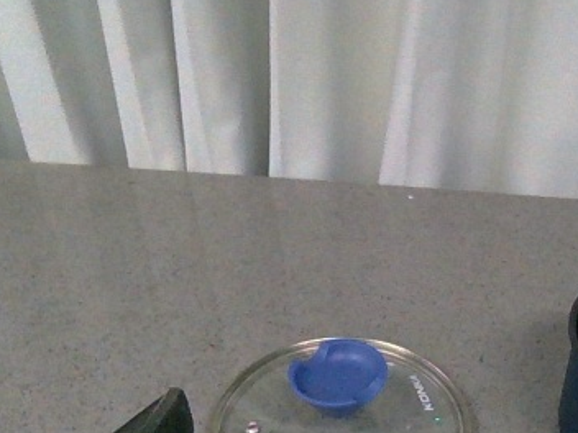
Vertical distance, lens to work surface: 31.0 centimetres
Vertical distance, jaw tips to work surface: 23.8 centimetres
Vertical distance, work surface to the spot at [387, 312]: 0.0 centimetres
